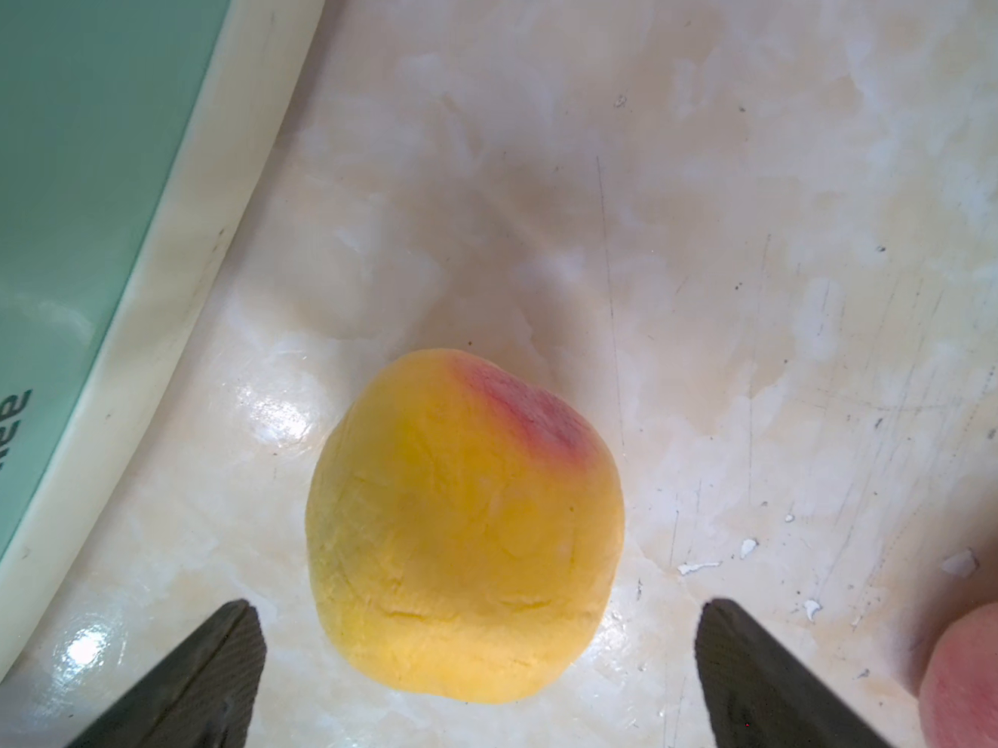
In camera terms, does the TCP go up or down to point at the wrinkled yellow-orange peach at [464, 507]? Up.
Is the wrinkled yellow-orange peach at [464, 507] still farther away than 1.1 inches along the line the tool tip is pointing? Nope.
